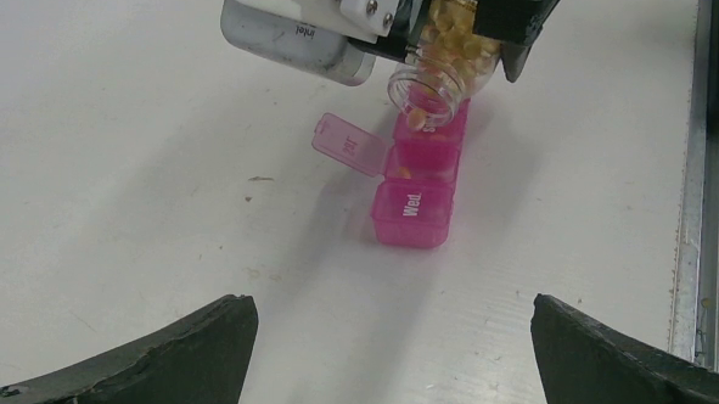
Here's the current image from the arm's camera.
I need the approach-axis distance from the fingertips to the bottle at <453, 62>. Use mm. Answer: 132 mm
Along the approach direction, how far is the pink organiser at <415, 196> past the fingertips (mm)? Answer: 94 mm
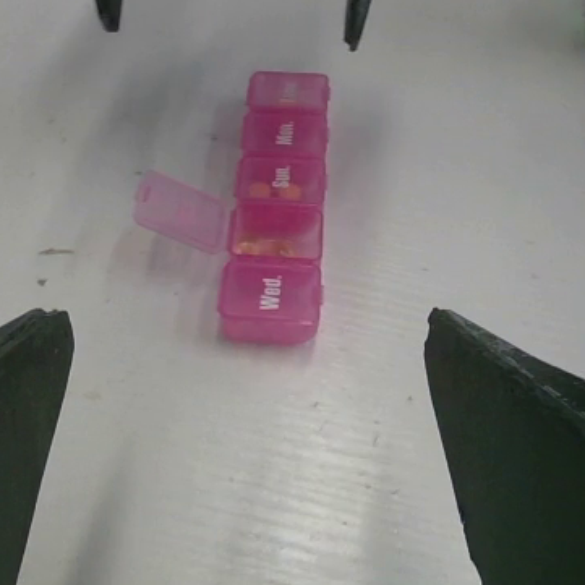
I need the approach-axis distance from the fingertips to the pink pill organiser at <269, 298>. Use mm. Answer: 60 mm
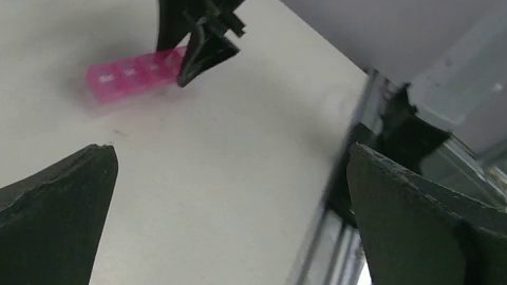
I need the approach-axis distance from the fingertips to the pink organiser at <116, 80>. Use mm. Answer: 209 mm
